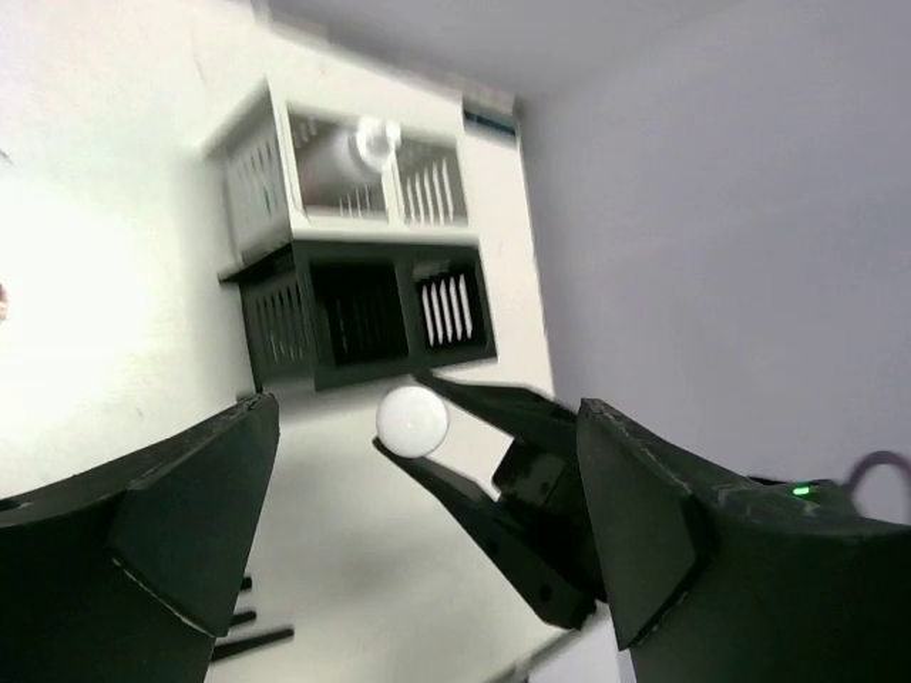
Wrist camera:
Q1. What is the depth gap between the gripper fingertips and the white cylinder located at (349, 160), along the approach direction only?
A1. Approximately 26.7cm.

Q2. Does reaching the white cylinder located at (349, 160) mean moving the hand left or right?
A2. That's left.

